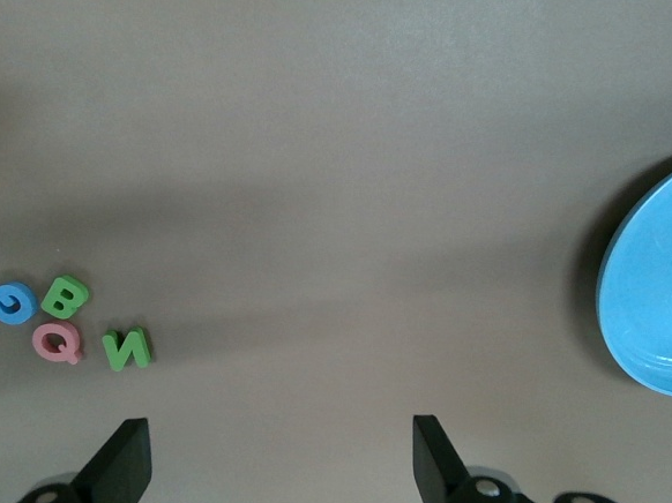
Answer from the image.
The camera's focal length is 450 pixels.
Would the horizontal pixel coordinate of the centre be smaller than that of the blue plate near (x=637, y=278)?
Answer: Yes.
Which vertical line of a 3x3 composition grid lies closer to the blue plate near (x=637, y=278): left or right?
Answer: Right.
